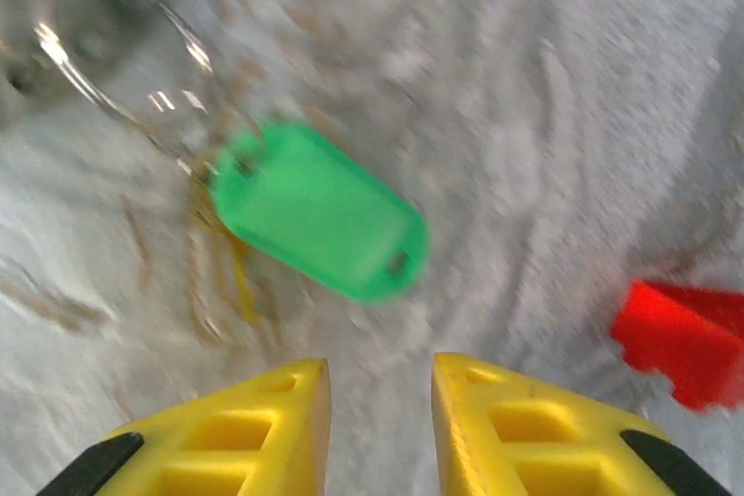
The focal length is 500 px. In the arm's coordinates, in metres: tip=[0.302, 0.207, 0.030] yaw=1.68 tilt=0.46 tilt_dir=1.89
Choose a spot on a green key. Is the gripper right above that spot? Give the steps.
Green key: pixel (318, 210)
Spot straight below the gripper: (349, 334)
Offset right in the picture: about -0.007 m
Offset up in the picture: about 0.032 m
Picture right, in the arm's axes = (cos(yaw), sin(yaw)) = (cos(1.68), sin(1.68)) = (-0.109, 0.994)
Picture up, in the arm's axes = (-sin(yaw), cos(yaw)) = (-0.994, -0.109)
Move = offset right * picture right + offset up * picture up = -0.007 * (-0.109, 0.994) + 0.032 * (-0.994, -0.109) = (-0.031, -0.010) m
Goal = tip + move = (0.302, 0.207) + (-0.031, -0.010) = (0.271, 0.197) m
Length of the move = sqrt((-0.031)^2 + (-0.010)^2) = 0.033 m
Lined up (within 0.02 m)? 0.033 >= 0.02, so no
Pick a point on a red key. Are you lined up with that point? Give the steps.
Red key: pixel (700, 337)
Spot straight below the gripper: (349, 334)
Offset right in the picture: about 0.088 m
Offset up in the picture: about -0.015 m
Picture right, in the arm's axes = (cos(yaw), sin(yaw)) = (cos(1.68), sin(1.68)) = (-0.109, 0.994)
Picture up, in the arm's axes = (-sin(yaw), cos(yaw)) = (-0.994, -0.109)
Move = offset right * picture right + offset up * picture up = 0.088 * (-0.109, 0.994) + (-0.015) * (-0.994, -0.109) = (0.005, 0.089) m
Goal = tip + move = (0.302, 0.207) + (0.005, 0.089) = (0.307, 0.296) m
Length of the move = sqrt(0.005^2 + 0.089^2) = 0.089 m
Lined up (within 0.02 m)? 0.089 >= 0.02, so no
